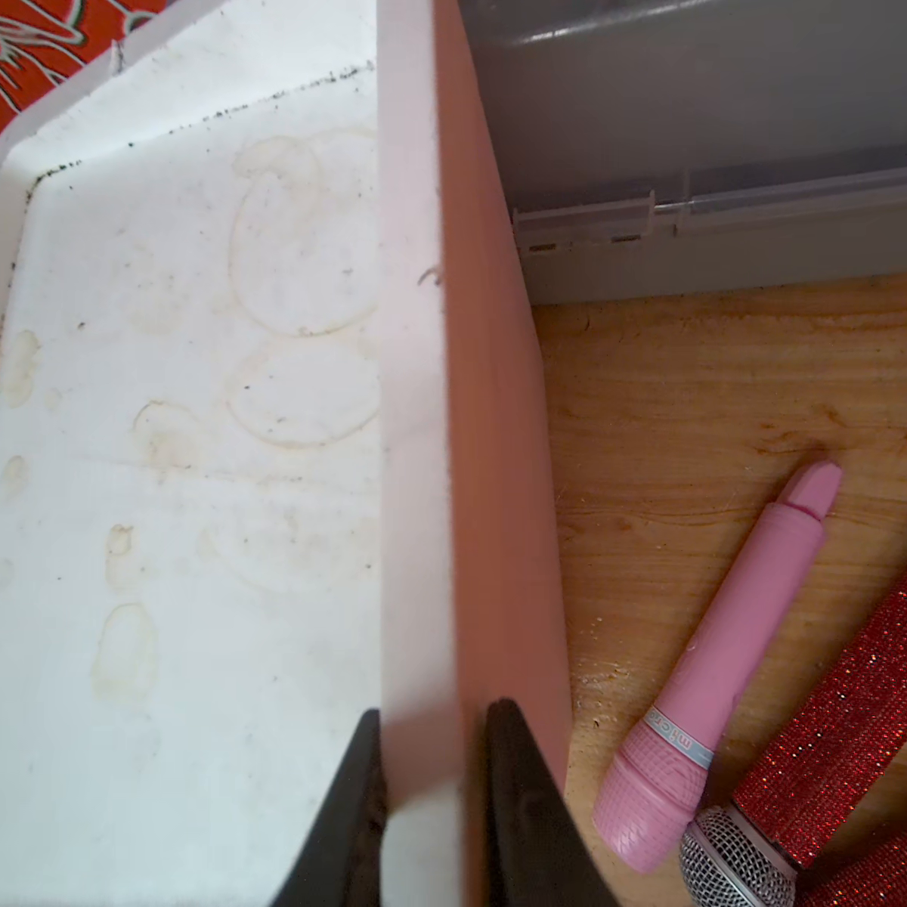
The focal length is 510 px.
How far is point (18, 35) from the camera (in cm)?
45.2
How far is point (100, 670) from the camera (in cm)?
13.5
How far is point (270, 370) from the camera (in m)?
0.139
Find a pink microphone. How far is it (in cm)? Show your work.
Position in the image: (743, 651)
Opposite edges: (620, 858), (811, 464)
Apparent size = √((811 - 620)² + (858 - 464)²) = 438 px
Physical size ≈ 23.1 cm
Distance = focal length · physical size / apparent size = 510 · 23.1 / 438 = 26.9 cm
